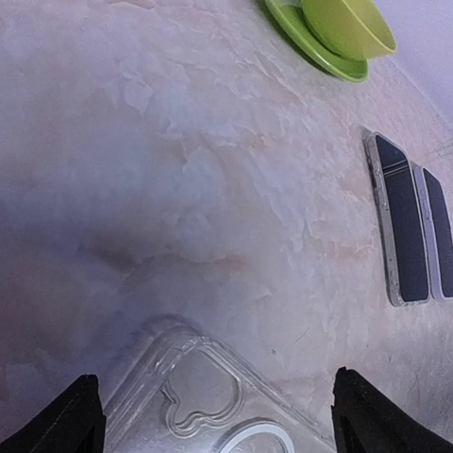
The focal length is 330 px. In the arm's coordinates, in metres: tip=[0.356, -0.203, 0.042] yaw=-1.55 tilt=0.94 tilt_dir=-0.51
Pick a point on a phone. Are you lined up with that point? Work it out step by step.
Phone: at (406, 266)
Where the gripper would land if lowered straight down: (167, 379)
Gap right in the image: about 0.203 m
Gap up in the image: about 0.060 m
Image right, in the arm's axes = (cos(yaw), sin(yaw)) = (cos(-1.55), sin(-1.55)) = (0.021, -1.000)
Image up, in the arm's axes = (-sin(yaw), cos(yaw)) = (1.000, 0.021)
Move = gap right * image right + gap up * image up = 0.203 * (0.021, -1.000) + 0.060 * (1.000, 0.021) = (0.064, -0.202) m
Target = tip + move = (0.356, -0.203) + (0.064, -0.202) = (0.420, -0.405) m
Length of the move = sqrt(0.064^2 + (-0.202)^2) = 0.212 m
Lined up (within 0.02 m)? 0.212 >= 0.02, so no
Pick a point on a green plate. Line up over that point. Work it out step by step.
Green plate: at (289, 16)
Where the gripper would land if lowered straight down: (167, 379)
Gap right in the image: about 0.096 m
Gap up in the image: about 0.265 m
Image right, in the arm's axes = (cos(yaw), sin(yaw)) = (cos(-1.55), sin(-1.55)) = (0.021, -1.000)
Image up, in the arm's axes = (-sin(yaw), cos(yaw)) = (1.000, 0.021)
Move = gap right * image right + gap up * image up = 0.096 * (0.021, -1.000) + 0.265 * (1.000, 0.021) = (0.267, -0.090) m
Target = tip + move = (0.356, -0.203) + (0.267, -0.090) = (0.623, -0.293) m
Length of the move = sqrt(0.267^2 + (-0.090)^2) = 0.282 m
Lined up before moving (within 0.02 m)? 0.282 >= 0.02, so no
